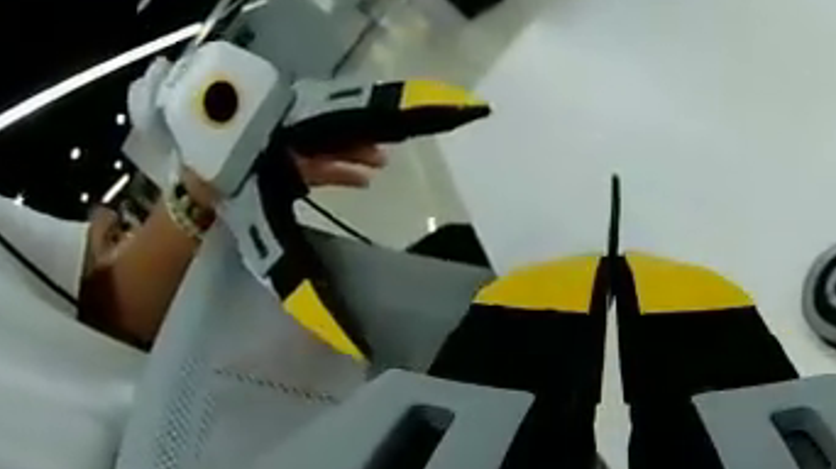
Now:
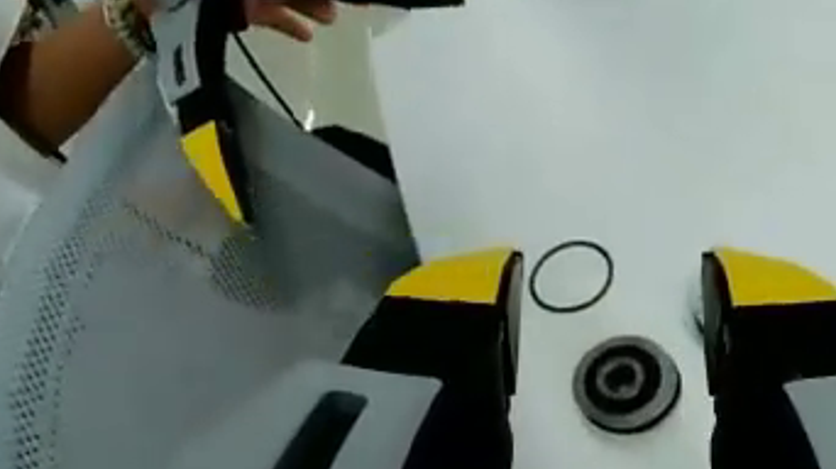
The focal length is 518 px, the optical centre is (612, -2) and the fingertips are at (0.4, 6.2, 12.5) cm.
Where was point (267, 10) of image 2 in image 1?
[320, 170]
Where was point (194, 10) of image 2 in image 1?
[254, 190]
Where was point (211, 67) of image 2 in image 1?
[288, 233]
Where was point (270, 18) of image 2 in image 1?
[325, 176]
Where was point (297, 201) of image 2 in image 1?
[409, 321]
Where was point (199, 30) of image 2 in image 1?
[265, 205]
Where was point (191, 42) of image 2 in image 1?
[262, 218]
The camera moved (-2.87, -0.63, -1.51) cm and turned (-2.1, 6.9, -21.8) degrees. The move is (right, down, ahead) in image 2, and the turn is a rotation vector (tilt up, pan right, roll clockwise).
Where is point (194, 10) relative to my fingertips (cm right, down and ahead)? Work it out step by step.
Match in image 1: (254, 190)
Lens distortion: too large to triangulate
Depth by eye ≈ 19.1 cm
Right of the camera ≈ -20.3 cm
Down from the camera ≈ 0.6 cm
Offset = (right, down, depth) - fingertips = (-20.3, 0.6, 19.1) - (0.4, 6.2, 12.5) = (-20.7, -5.6, 6.6) cm
Would closing now pinch that exact spot? no
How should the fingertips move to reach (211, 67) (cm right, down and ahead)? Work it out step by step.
Match in image 1: (288, 233)
Lens distortion: too large to triangulate
Depth by eye ≈ 18.8 cm
Right of the camera ≈ -18.8 cm
Down from the camera ≈ 3.2 cm
Offset = (right, down, depth) - fingertips = (-18.8, 3.2, 18.8) - (0.4, 6.2, 12.5) = (-19.2, -3.0, 6.3) cm
Would closing now pinch that exact spot? no
